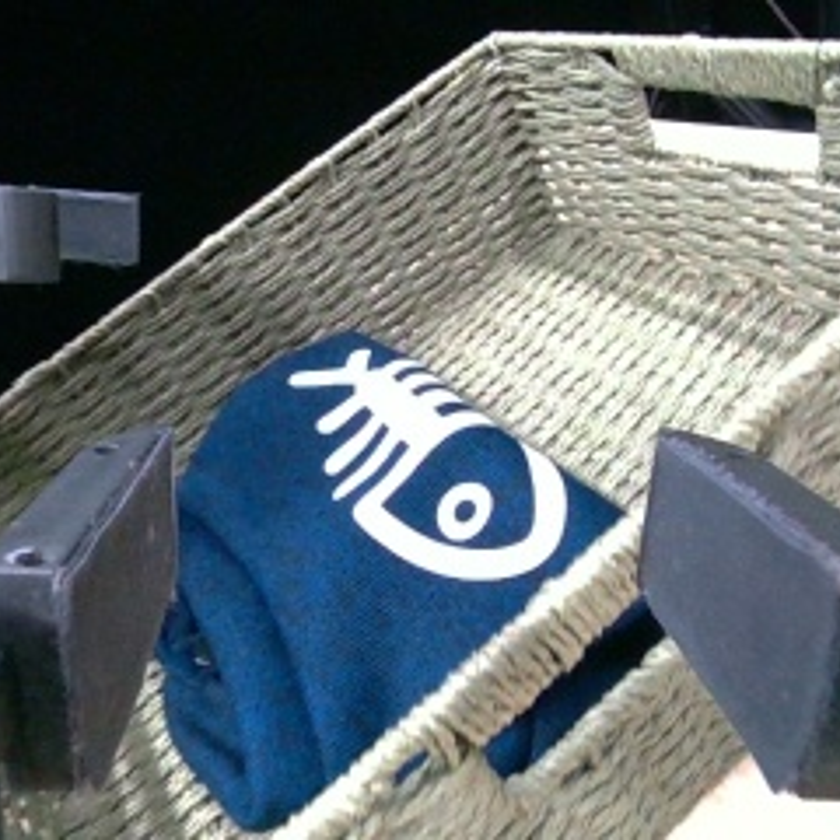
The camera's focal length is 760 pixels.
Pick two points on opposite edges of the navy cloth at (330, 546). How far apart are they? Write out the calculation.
Physical span ≈ 16.2 cm
Endpoints: (165, 707), (472, 410)
Span in pixels = √((472 - 165)² + (707 - 410)²) = 427 px
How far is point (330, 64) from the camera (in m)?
0.952
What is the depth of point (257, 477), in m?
0.323
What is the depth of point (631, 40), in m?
0.311
